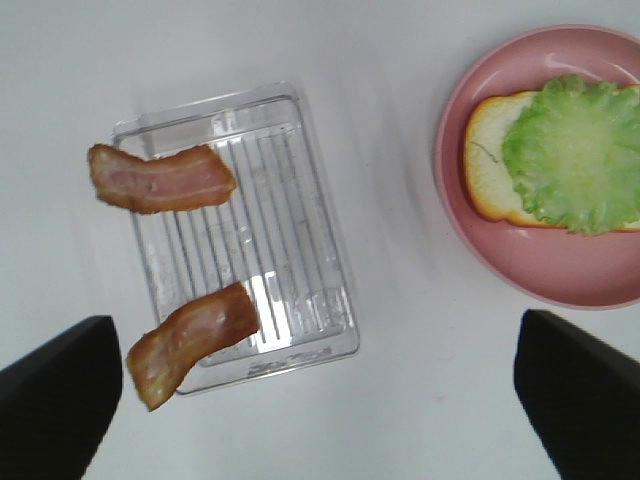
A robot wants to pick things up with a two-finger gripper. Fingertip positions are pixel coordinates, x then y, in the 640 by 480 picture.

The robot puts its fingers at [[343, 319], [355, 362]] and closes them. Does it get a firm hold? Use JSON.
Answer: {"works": false, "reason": "slips"}

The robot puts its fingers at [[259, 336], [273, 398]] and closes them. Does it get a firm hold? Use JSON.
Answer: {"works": true}

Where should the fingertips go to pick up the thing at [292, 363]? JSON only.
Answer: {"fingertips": [[272, 343], [278, 387]]}

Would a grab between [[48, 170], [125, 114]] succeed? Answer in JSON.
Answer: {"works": false, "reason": "slips"}

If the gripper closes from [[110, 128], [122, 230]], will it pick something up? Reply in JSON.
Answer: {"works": true}

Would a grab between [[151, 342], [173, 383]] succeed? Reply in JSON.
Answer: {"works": false, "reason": "too_narrow"}

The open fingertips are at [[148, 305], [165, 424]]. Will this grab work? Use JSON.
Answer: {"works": true}

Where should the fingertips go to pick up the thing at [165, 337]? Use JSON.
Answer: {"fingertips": [[136, 304], [195, 418]]}

